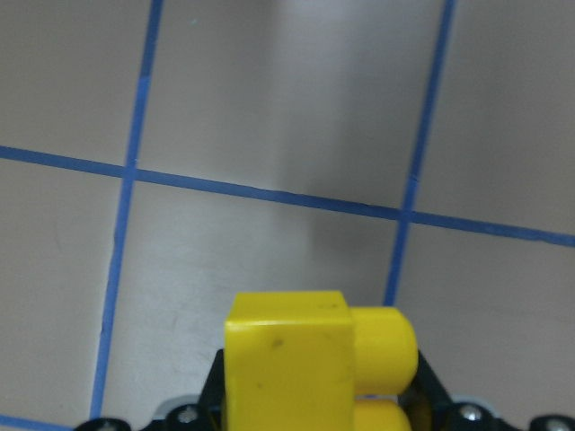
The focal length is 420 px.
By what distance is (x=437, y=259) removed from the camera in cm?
38.1

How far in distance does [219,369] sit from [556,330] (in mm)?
371

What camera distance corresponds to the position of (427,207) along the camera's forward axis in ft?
1.234

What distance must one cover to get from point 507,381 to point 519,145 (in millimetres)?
219

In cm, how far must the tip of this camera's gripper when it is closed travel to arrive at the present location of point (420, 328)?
25.4

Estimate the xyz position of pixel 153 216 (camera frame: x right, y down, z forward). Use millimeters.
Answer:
(-125, 0, 380)

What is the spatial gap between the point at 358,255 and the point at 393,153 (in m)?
0.098

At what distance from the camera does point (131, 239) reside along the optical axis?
0.383 meters

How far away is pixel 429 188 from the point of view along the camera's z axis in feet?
1.233

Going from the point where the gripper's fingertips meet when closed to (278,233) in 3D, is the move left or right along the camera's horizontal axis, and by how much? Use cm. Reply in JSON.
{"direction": "left", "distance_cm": 2.3}

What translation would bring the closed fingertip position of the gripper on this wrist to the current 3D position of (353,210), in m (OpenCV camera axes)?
(0.045, -0.064, 0.218)

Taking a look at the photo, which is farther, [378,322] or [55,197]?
[55,197]

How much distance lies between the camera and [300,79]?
37.4 cm

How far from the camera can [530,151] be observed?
37.6 centimetres

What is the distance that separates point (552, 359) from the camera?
1.267ft

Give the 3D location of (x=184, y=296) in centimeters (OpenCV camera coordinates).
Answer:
(-9.7, 7.3, 38.4)

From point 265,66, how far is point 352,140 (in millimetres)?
102

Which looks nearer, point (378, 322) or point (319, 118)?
point (378, 322)

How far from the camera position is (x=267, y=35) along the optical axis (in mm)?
372

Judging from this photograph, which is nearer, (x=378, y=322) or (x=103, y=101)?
(x=378, y=322)

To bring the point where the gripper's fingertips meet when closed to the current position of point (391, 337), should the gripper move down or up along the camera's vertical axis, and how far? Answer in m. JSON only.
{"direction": "up", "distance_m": 0.020}

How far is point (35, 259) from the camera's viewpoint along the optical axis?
39.0 cm

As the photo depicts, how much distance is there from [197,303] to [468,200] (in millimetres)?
265

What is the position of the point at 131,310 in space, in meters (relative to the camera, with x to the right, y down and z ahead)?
(-0.147, 0.087, 0.388)

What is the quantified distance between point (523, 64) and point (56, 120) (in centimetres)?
42.4
